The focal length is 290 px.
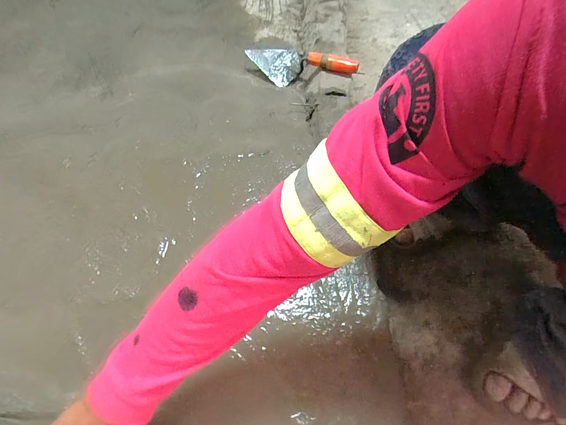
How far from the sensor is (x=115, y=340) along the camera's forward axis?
43.1 centimetres

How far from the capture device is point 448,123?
157 mm

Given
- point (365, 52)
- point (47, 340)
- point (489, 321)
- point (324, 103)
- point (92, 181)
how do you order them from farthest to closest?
point (365, 52) > point (324, 103) > point (92, 181) > point (489, 321) > point (47, 340)

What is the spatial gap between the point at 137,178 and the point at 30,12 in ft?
3.368

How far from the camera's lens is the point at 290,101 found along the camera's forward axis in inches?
30.06

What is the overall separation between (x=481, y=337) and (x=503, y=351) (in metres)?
0.032

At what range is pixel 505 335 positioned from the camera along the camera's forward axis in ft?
1.557

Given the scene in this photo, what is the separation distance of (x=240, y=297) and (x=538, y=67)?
0.725ft

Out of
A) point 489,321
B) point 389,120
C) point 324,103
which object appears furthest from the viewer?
point 324,103

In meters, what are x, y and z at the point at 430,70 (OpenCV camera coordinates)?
(0.081, -0.078, 0.159)

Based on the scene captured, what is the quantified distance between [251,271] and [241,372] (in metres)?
0.256

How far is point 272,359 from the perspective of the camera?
41.6 cm

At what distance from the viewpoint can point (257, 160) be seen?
61.3 cm

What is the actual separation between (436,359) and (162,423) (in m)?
0.417

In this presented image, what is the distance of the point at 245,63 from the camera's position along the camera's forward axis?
2.826 ft

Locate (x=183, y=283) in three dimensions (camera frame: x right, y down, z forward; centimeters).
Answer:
(-8.4, 6.0, 24.5)

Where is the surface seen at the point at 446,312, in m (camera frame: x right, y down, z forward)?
(0.286, 0.175, 0.507)

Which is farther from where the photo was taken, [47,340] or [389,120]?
[47,340]

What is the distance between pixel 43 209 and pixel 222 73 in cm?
60.3

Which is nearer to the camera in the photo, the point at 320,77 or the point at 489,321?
the point at 489,321

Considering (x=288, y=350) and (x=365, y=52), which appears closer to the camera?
(x=288, y=350)

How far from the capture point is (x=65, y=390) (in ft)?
1.311

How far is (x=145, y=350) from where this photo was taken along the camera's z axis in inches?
10.20
